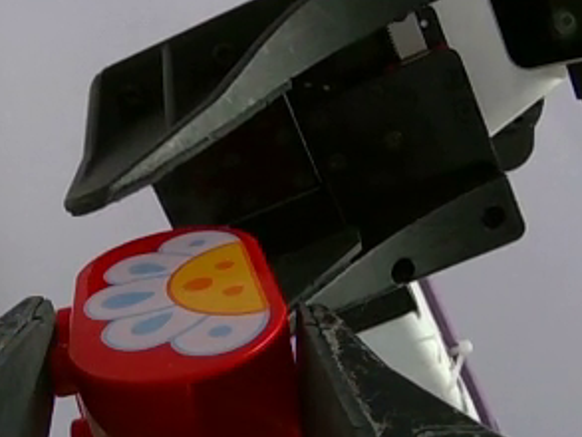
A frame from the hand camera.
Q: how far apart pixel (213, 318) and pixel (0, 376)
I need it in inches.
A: about 1.6 inches
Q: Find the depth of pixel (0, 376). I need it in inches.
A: about 4.0 inches
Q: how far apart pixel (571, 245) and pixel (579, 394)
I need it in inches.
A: about 6.1 inches
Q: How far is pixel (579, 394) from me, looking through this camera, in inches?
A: about 32.0 inches
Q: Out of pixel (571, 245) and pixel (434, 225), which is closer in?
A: pixel (434, 225)
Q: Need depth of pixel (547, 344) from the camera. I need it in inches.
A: about 31.6 inches
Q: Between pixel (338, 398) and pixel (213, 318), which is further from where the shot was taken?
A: pixel (213, 318)
